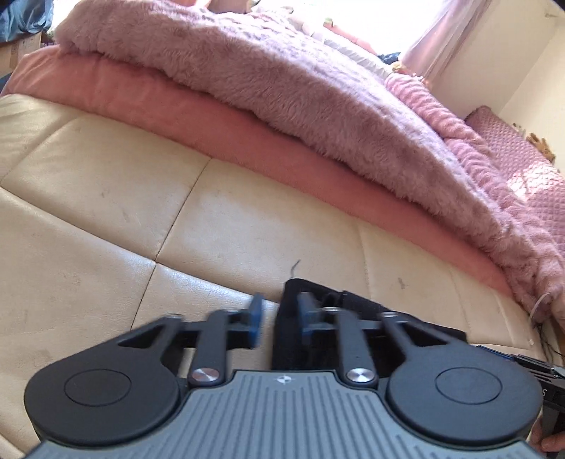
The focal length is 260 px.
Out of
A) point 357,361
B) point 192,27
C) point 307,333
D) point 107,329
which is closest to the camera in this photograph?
point 357,361

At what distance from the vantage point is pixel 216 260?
0.206 meters

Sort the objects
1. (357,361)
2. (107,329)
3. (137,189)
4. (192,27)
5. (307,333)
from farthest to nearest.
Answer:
(192,27)
(137,189)
(107,329)
(307,333)
(357,361)

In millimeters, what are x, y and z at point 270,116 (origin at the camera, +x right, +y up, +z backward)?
(-16, 167, -339)

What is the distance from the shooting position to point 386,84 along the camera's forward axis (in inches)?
61.44

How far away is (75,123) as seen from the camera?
0.229 meters

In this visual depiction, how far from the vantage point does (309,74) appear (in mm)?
323

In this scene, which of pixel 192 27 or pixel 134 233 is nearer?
pixel 134 233

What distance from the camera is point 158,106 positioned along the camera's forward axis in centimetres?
29.4

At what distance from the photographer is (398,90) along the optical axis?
4.750ft

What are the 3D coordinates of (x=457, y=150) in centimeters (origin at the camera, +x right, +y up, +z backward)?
(88.1, 42.8, -105.1)

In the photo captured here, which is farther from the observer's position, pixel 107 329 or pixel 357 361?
pixel 107 329

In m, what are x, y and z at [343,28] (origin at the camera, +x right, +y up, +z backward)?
(0.543, 1.835, -1.729)

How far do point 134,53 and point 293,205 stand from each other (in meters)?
0.325

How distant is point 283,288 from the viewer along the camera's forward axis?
20.0cm

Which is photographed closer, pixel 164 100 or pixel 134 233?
pixel 134 233

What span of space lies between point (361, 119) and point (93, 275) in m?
0.381

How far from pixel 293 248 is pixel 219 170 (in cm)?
12.3

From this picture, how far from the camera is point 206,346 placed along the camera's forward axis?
0.073 m

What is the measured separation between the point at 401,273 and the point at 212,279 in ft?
0.774

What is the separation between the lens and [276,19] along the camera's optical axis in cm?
133.5

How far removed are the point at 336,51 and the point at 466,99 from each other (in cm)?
131.5

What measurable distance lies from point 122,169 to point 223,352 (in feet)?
0.755
